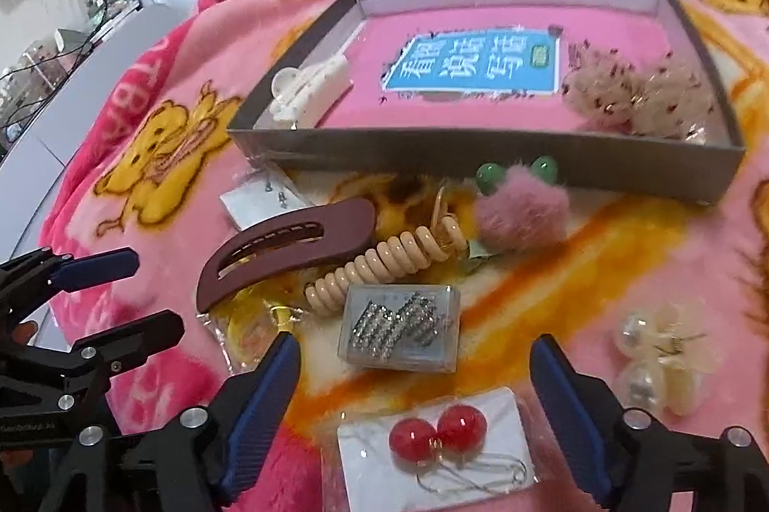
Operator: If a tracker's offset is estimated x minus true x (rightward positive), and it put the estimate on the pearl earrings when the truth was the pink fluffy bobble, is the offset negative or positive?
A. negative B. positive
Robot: B. positive
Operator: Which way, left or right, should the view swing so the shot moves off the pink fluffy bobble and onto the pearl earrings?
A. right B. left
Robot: A. right
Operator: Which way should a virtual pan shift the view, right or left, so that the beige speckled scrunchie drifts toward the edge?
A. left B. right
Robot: A. left
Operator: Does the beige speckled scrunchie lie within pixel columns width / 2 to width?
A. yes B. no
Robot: A. yes
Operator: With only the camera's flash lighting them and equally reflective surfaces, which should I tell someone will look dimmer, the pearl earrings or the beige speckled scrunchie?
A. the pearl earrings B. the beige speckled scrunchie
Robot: B. the beige speckled scrunchie
